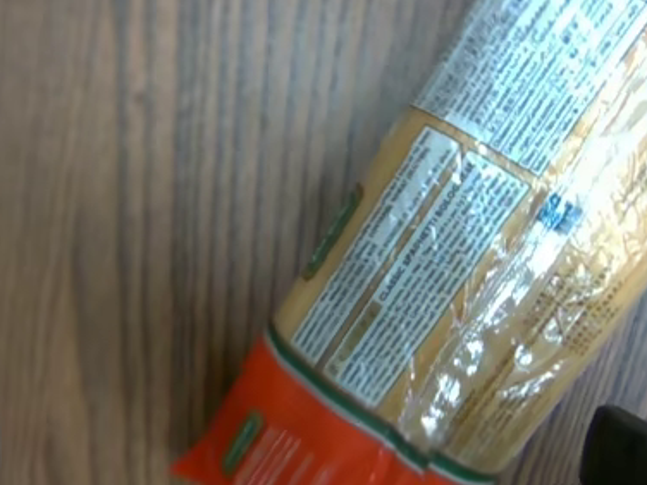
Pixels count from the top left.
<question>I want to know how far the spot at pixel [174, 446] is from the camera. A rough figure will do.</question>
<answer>Approximately 21 cm.</answer>
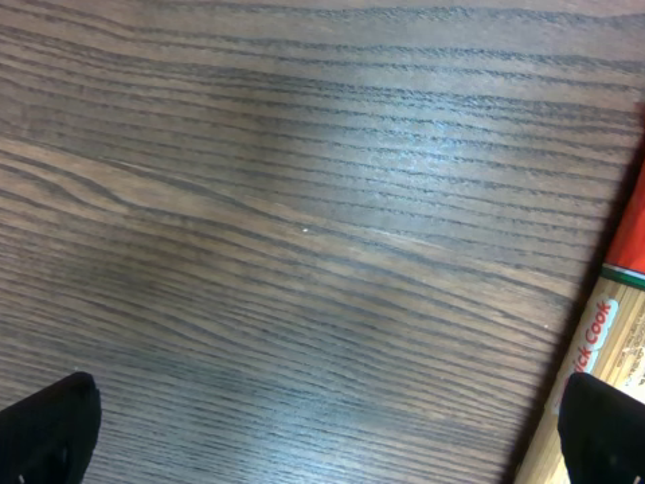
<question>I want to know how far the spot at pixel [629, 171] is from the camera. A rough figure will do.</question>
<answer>Approximately 17 cm.</answer>
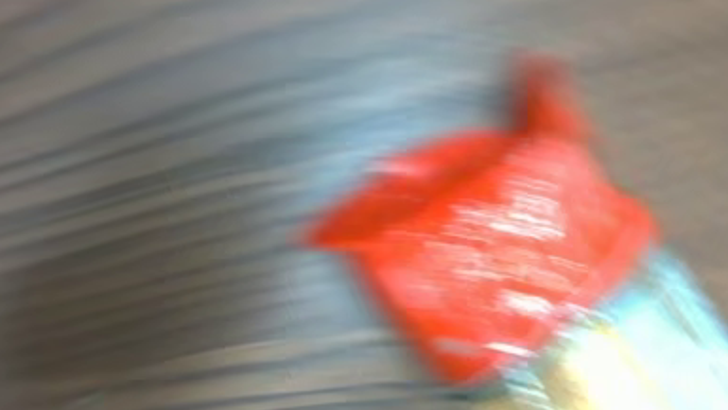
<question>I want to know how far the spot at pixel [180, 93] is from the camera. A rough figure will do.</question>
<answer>Approximately 19 cm.</answer>
